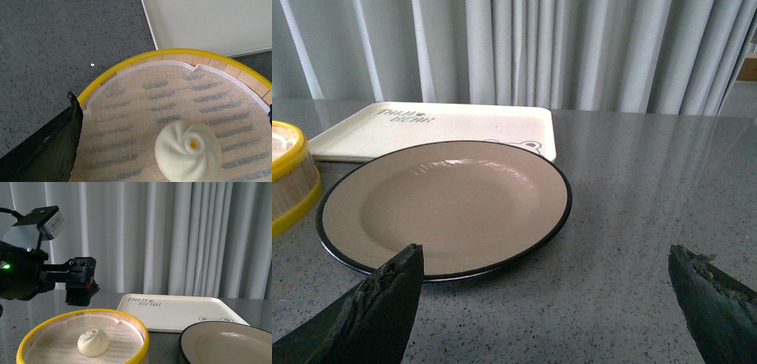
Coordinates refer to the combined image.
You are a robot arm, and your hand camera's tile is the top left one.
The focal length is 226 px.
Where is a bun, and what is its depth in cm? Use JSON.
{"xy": [188, 153], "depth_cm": 17.4}
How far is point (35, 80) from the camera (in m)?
0.279
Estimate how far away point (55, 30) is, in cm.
33.3
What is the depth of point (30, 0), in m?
0.375
